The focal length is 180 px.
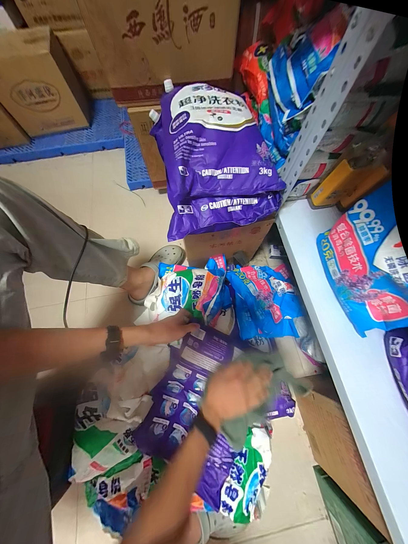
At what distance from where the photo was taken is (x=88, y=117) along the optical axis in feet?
3.529

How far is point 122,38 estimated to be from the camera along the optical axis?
1.409ft

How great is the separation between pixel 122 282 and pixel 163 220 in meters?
0.640

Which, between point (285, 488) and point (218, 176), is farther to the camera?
point (285, 488)

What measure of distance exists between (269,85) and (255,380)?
0.774 meters

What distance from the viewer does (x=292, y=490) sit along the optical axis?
1.790ft

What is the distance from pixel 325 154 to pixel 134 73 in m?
0.600

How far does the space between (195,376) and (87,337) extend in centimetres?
27.9

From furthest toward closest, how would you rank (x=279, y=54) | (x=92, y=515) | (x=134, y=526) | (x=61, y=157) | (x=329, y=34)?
(x=61, y=157) → (x=92, y=515) → (x=279, y=54) → (x=329, y=34) → (x=134, y=526)

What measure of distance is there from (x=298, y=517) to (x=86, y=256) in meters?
0.941

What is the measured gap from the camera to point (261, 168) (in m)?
0.432

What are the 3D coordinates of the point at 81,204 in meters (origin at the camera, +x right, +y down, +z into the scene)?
(-0.756, -0.418, 1.099)

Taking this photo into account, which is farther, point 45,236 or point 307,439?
point 307,439

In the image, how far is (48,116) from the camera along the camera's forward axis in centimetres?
88.8

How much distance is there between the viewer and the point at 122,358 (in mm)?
559

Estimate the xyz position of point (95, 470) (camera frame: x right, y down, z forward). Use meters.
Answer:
(-0.269, 0.493, 0.443)

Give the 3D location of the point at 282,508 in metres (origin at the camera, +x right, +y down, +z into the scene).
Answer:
(0.235, 0.703, 0.530)

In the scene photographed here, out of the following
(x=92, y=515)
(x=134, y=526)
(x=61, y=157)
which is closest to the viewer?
(x=134, y=526)

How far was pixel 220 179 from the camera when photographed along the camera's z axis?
431 millimetres

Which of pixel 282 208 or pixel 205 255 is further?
pixel 205 255

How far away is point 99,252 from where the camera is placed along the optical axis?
45.5 cm

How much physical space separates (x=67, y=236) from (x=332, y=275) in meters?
0.591

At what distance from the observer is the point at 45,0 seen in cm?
71.2
